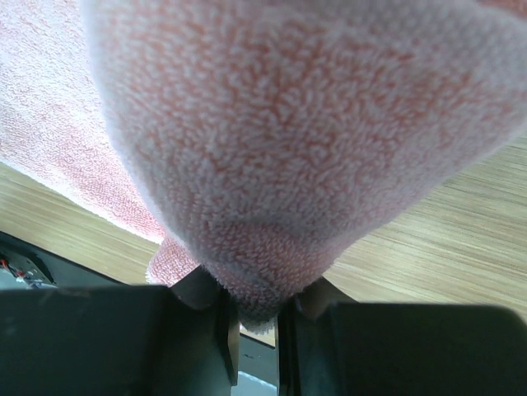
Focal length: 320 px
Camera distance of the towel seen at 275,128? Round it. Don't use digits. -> Six centimetres
